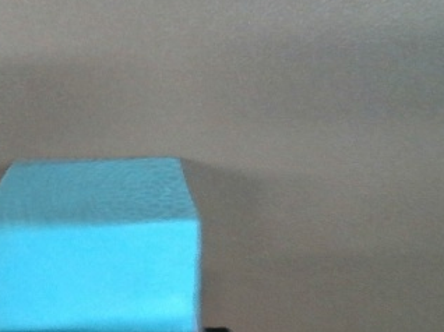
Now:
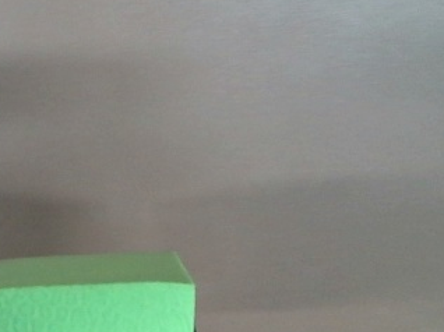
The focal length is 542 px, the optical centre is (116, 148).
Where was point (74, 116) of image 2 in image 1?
out of view
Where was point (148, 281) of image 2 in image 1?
moved
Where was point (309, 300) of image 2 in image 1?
out of view
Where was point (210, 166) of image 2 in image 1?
out of view
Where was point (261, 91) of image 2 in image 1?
out of view
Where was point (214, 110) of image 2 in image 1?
out of view
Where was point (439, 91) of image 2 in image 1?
out of view
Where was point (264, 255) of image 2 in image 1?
out of view
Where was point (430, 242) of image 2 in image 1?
out of view
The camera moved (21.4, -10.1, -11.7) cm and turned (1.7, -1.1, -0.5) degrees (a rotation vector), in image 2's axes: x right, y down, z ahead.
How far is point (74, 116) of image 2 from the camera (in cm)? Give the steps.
In image 1: out of view, so can't triangulate
Estimated depth ≈ 27.0 cm
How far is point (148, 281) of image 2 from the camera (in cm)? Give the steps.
In image 1: it moved, so can't triangulate
Estimated depth ≈ 12.9 cm
